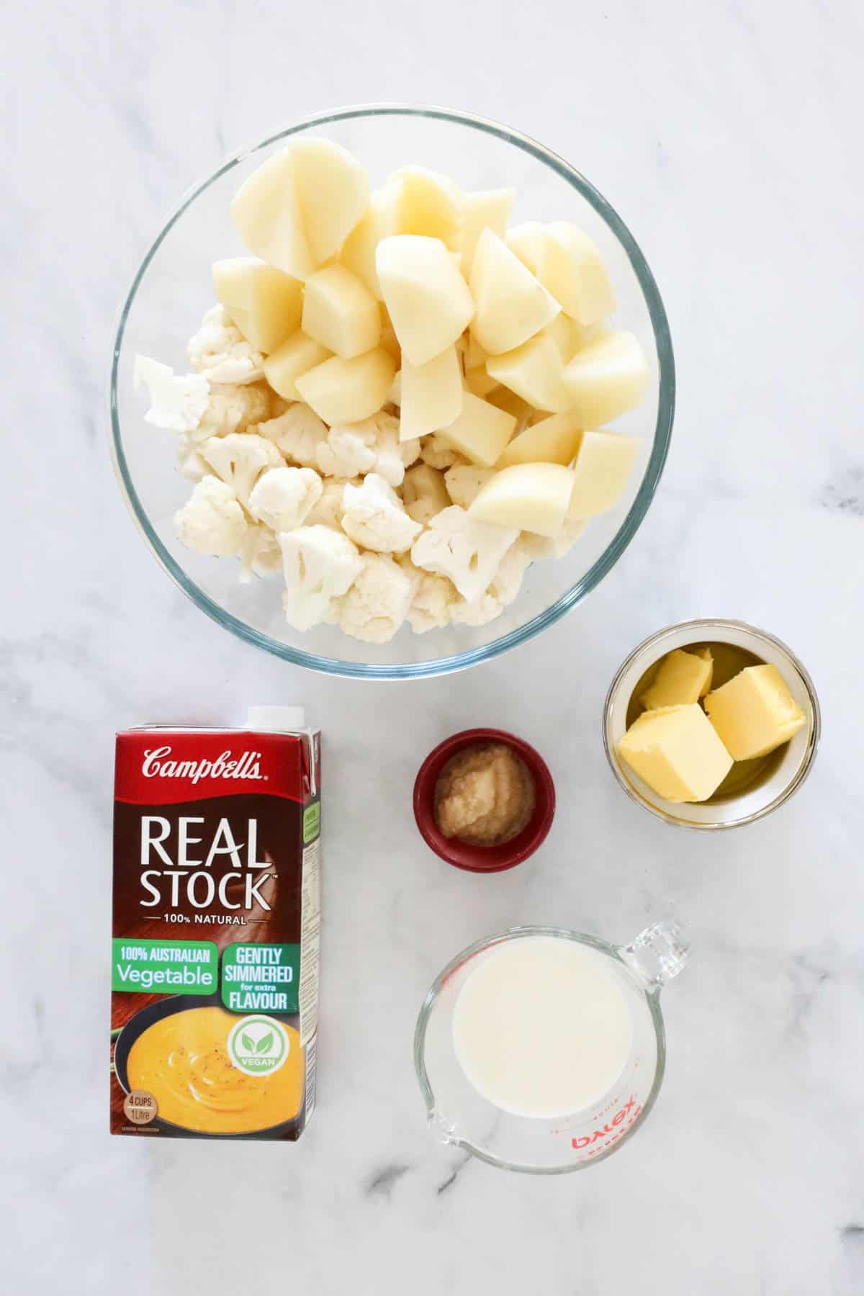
the campbell's stock carton @ [215, 929] distance from lens (metres): 0.711
gripper opening for the red ramekin @ [463, 848] (metres): 0.070
the red ramekin @ [463, 848] vs the potato chunk @ [328, 194] closest: potato chunk
depth at the glass mixing bowl @ [192, 291] (metres): 0.670
the glass mixing bowl @ [192, 291] physical width (metres): 0.249
